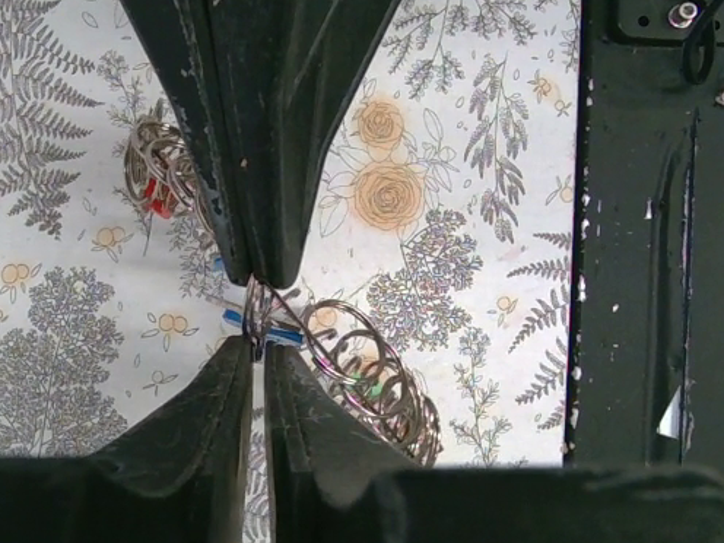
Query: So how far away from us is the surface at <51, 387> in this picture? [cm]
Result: 33.8 centimeters
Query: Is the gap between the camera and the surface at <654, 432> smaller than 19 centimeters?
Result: no
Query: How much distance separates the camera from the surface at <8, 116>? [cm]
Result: 34.1 centimeters
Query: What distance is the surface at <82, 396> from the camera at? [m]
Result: 0.340 meters
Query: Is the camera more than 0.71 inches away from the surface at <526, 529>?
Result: yes
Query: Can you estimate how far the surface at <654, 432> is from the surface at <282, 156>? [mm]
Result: 347 millimeters
